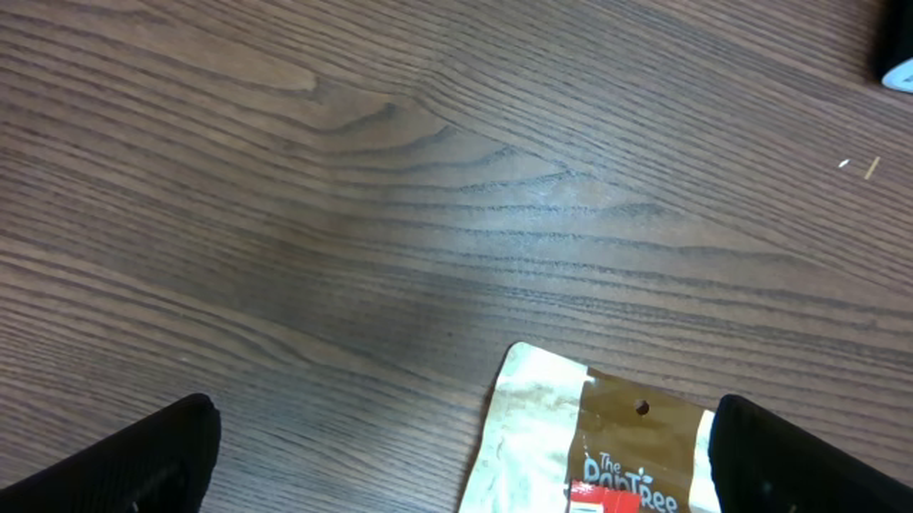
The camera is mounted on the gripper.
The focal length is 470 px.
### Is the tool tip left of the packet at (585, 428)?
Yep

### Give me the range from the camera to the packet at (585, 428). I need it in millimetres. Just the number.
235

